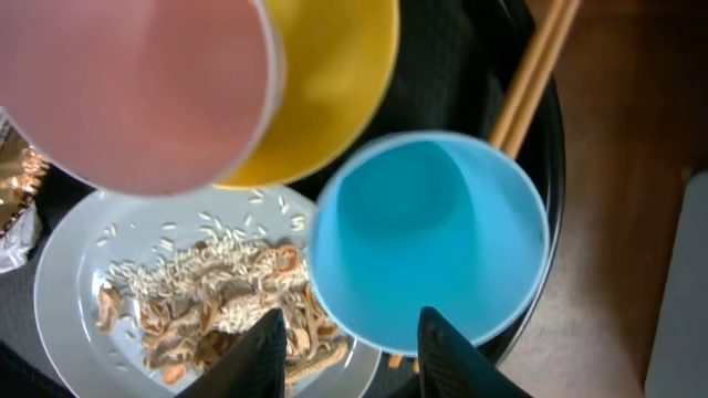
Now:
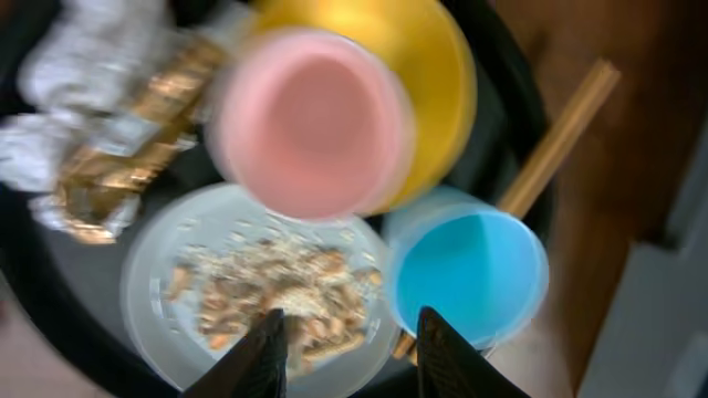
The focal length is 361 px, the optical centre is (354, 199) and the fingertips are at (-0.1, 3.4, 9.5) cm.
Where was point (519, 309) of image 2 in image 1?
[527, 286]
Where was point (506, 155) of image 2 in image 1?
[489, 85]
